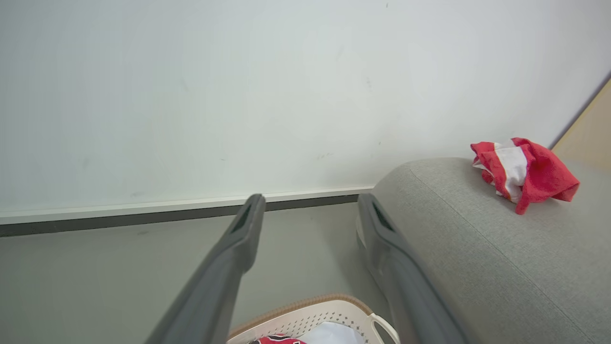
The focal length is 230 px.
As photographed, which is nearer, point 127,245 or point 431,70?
point 127,245

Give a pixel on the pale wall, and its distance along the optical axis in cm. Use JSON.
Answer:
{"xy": [238, 95], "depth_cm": 52.1}

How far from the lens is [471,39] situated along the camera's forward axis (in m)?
0.647

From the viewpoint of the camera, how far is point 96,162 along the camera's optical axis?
495mm

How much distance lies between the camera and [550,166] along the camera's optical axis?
0.373 metres

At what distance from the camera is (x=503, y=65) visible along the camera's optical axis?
2.464ft

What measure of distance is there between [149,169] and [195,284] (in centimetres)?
59.5

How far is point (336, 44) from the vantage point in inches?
20.81

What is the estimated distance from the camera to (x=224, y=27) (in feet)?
1.423

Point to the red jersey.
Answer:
(277, 340)

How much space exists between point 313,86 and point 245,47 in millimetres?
181

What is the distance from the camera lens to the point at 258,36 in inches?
18.20

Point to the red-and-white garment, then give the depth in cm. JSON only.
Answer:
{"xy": [525, 172], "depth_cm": 39.7}

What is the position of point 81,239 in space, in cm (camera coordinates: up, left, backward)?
(-14.1, 55.1, -55.0)

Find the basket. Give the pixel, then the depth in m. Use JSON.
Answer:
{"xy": [310, 316], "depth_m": 0.438}

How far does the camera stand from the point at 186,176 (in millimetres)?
598

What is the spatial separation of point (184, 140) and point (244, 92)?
17.9cm

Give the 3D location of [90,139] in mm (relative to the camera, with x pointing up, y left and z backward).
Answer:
(87, 443, -464)

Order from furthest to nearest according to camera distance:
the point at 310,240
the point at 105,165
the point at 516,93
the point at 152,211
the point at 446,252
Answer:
1. the point at 516,93
2. the point at 310,240
3. the point at 152,211
4. the point at 105,165
5. the point at 446,252

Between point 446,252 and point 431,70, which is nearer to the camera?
point 446,252

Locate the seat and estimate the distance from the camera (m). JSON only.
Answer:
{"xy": [453, 229], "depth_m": 0.409}

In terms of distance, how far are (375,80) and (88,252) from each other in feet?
2.742
